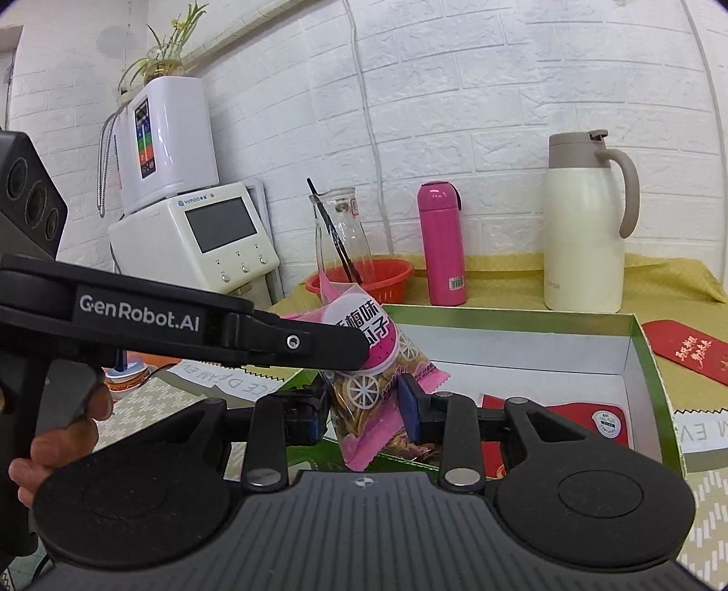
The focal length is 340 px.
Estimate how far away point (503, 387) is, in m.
0.304
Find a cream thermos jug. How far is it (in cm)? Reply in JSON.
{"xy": [587, 228], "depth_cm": 37.0}
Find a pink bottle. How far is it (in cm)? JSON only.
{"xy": [438, 200], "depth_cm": 49.0}
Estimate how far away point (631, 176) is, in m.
0.293
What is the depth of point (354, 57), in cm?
53.2
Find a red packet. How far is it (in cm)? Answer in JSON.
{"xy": [608, 419], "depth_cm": 19.8}
